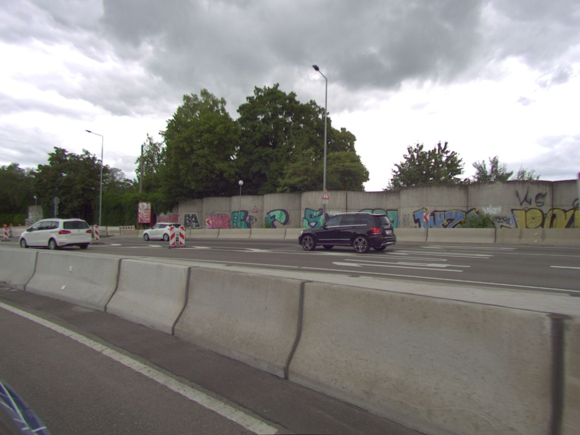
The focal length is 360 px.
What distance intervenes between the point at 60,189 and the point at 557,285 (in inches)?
2235

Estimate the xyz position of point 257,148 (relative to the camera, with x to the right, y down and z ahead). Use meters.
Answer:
(-3.89, -8.24, 44.31)

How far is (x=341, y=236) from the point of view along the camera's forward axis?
15319 mm

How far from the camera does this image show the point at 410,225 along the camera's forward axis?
44.2ft

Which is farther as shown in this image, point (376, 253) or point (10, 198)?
point (10, 198)

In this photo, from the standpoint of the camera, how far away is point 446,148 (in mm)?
31869

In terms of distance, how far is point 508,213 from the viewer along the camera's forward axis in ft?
72.9

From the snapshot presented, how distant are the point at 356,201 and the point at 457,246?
14113 mm

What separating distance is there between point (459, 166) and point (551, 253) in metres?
20.8

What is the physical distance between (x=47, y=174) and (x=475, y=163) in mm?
49379

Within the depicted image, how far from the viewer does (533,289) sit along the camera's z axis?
274 inches

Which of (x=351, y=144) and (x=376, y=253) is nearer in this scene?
(x=376, y=253)

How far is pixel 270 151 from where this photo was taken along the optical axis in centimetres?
3739

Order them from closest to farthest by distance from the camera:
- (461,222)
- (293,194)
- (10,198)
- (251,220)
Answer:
1. (461,222)
2. (293,194)
3. (251,220)
4. (10,198)

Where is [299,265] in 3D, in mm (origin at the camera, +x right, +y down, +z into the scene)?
(306, 1483, 11419)

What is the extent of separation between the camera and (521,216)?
72.1ft

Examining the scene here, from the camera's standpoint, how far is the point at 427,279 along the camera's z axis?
826cm

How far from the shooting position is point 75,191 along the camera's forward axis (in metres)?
47.8

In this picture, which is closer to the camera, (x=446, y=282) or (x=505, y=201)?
(x=446, y=282)

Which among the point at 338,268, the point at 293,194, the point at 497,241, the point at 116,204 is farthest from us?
the point at 116,204

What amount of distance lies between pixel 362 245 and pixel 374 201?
16.6 m

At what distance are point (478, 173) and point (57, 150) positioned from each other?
5066 centimetres

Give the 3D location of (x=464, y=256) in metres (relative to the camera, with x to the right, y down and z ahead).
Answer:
(6.18, 1.36, 12.69)
